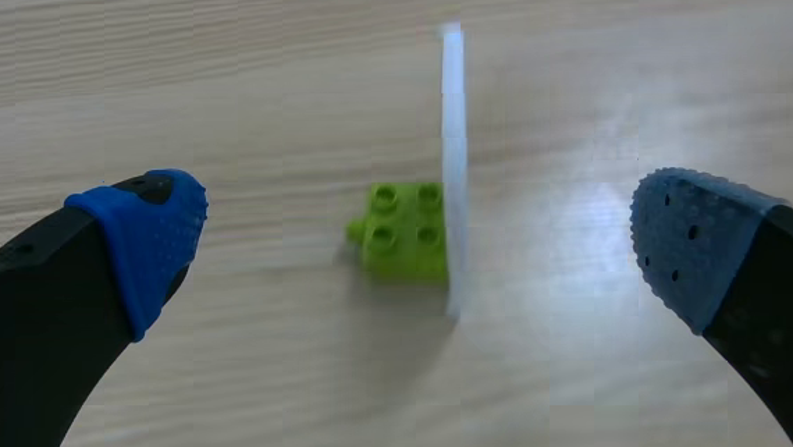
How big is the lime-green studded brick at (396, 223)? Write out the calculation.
Physical span ≈ 3.8 cm
Edges: (395, 185), (399, 282)
Span in the image = √((399 - 395)² + (282 - 185)²) = 97 px
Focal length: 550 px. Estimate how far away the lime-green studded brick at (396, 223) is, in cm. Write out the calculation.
Depth = focal length × physical span / span in the image = 550 × 3.8 / 97 = 21.5 cm
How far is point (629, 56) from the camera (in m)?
0.254
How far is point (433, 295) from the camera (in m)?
0.209
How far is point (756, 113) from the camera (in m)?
0.230
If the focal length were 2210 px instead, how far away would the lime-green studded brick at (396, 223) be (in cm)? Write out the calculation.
Depth = focal length × physical span / span in the image = 2210 × 3.8 / 97 = 86.6 cm
